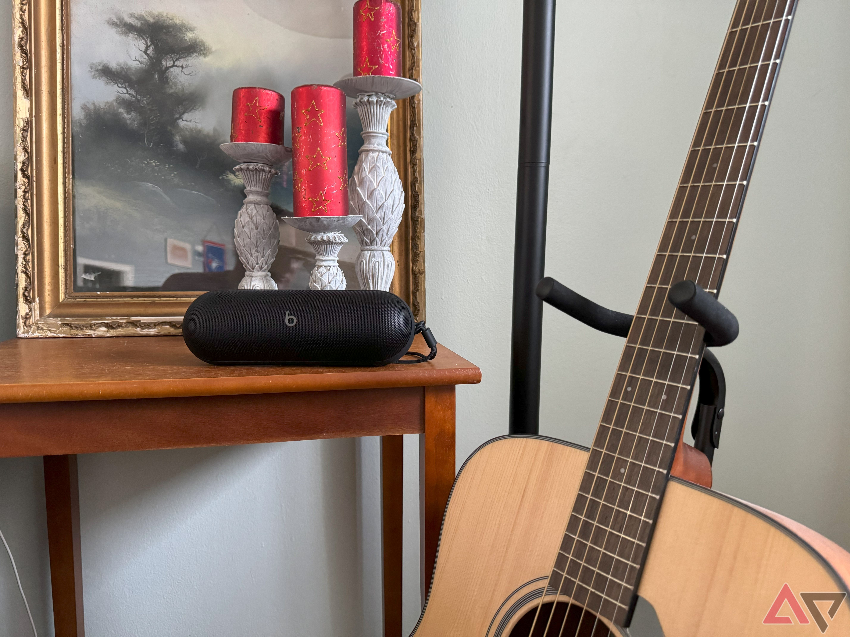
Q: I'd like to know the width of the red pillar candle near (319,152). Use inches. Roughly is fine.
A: 2 in wide.
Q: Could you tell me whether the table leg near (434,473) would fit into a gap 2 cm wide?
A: No
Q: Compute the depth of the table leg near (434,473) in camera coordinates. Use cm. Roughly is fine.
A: Maybe 62 cm.
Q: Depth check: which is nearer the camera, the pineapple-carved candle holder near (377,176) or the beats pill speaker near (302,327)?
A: The beats pill speaker is closest.
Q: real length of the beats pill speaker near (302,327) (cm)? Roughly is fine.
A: I'd guess 22 cm.
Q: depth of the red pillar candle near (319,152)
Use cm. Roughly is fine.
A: Roughly 70 cm from the viewpoint.
